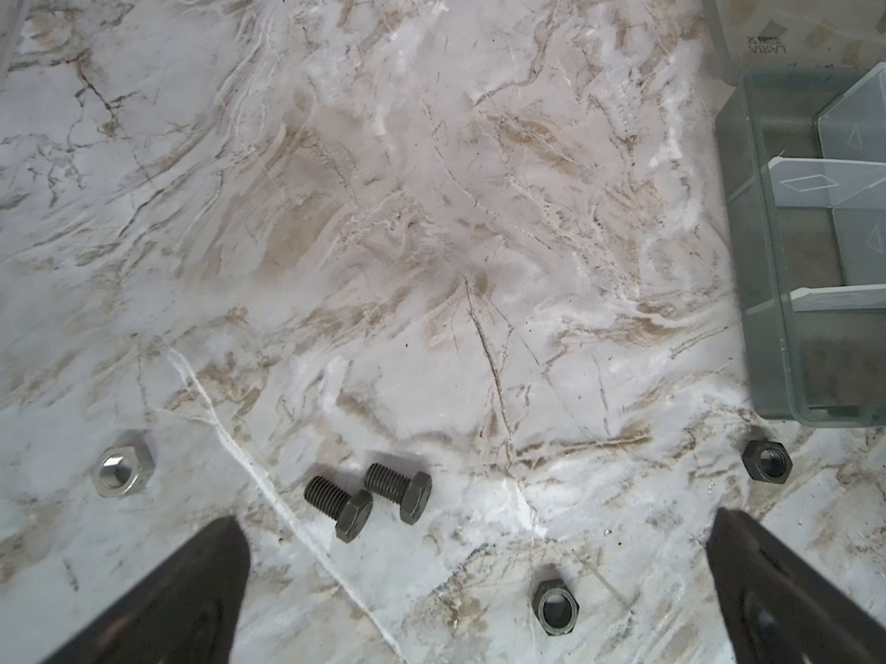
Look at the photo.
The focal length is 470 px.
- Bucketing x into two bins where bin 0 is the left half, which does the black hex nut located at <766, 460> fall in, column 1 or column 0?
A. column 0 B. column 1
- B
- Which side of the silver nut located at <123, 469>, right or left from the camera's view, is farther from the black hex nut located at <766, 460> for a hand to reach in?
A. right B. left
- B
